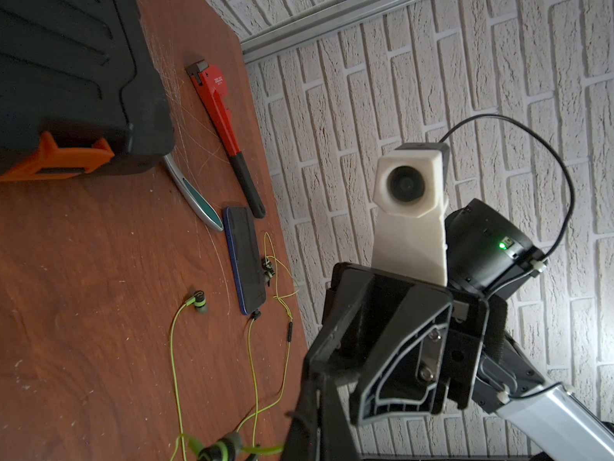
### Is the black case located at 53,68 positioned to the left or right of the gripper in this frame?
left

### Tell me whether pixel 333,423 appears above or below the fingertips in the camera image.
below

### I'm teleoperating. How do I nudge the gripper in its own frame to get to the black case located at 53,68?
left 118 millimeters; up 99 millimeters; forward 73 millimeters

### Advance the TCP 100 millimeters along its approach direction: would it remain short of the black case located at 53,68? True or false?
false

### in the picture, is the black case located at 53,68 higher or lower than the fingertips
higher

